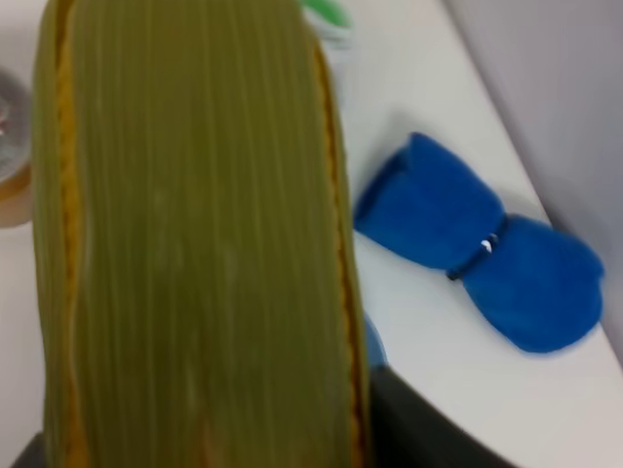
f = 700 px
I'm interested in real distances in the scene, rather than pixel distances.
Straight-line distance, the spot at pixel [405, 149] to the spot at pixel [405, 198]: 3.1 cm.
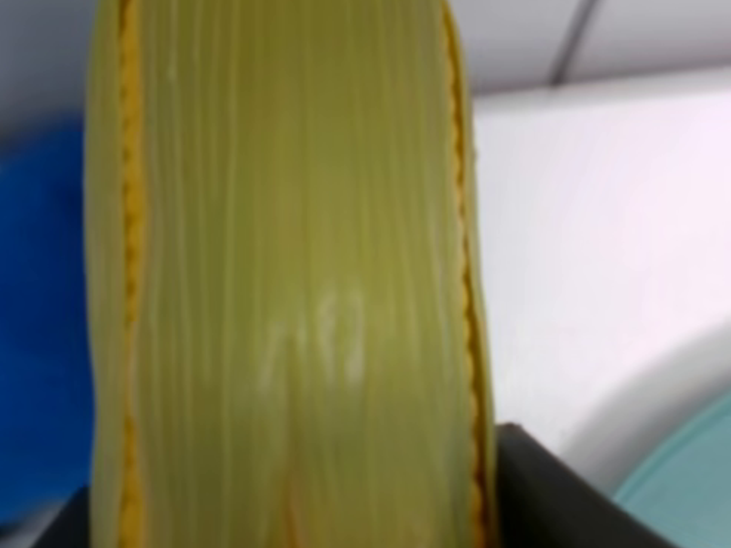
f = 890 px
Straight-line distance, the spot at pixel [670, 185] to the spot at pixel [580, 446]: 7.1 cm.
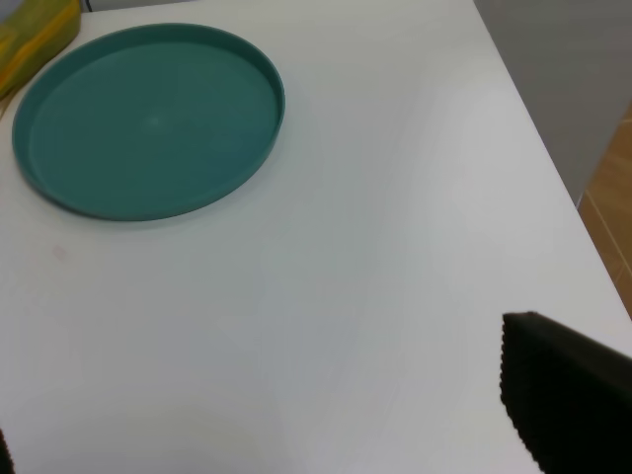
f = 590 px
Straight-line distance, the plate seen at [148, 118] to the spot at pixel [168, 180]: 6.8 cm.
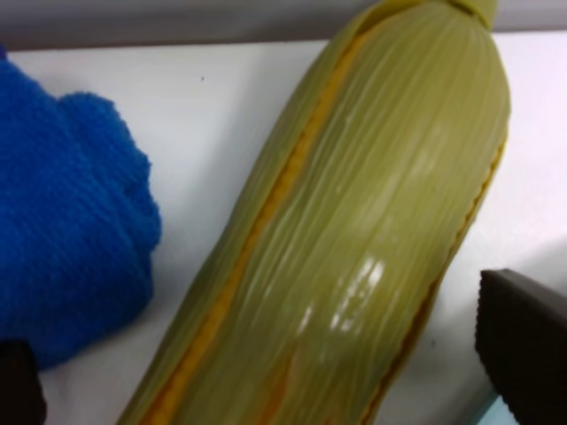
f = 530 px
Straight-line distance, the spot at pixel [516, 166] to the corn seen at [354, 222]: 7.8 cm.
